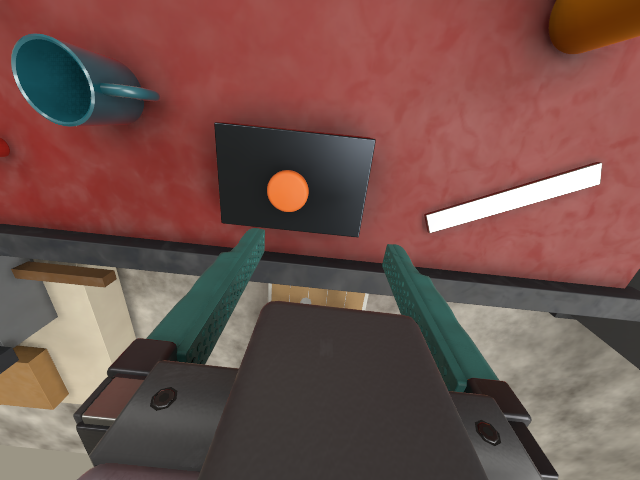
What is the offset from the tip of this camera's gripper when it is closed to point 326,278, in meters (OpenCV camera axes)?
(0.007, 0.053, 0.207)

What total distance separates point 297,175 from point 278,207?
0.040m

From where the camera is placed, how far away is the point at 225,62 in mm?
293

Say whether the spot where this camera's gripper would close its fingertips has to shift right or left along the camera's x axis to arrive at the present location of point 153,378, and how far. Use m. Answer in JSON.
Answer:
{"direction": "left", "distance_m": 0.040}

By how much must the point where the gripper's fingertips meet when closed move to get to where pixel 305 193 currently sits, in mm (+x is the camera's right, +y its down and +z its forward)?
(-18, -54, 94)

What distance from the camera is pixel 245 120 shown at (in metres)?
0.318

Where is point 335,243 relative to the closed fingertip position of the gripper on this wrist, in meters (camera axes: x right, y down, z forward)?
(0.021, 0.000, 0.215)

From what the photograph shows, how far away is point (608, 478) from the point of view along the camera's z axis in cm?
213.1

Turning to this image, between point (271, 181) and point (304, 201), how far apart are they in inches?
1.56

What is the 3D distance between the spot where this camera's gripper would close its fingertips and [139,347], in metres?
0.115

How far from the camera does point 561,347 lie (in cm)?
155.4

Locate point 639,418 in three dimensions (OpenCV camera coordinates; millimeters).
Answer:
(2298, 1284, 1798)

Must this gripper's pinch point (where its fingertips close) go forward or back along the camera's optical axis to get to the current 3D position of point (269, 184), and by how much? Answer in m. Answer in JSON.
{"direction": "forward", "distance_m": 0.092}

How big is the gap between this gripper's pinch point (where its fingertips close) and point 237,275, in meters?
0.069

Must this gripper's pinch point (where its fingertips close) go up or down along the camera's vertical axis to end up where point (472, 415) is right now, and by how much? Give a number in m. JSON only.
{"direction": "down", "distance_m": 0.034}

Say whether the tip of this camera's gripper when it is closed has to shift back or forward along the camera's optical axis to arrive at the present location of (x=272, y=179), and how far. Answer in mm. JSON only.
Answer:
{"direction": "forward", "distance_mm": 90}

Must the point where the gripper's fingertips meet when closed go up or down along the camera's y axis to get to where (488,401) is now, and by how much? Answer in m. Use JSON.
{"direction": "down", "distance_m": 0.033}

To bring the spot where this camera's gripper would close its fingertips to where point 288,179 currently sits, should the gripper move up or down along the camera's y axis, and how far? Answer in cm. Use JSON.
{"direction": "up", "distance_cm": 6.7}

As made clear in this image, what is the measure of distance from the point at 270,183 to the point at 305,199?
0.130 feet

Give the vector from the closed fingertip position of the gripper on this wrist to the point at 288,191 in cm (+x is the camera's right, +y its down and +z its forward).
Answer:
(-3.6, -5.6, 9.3)
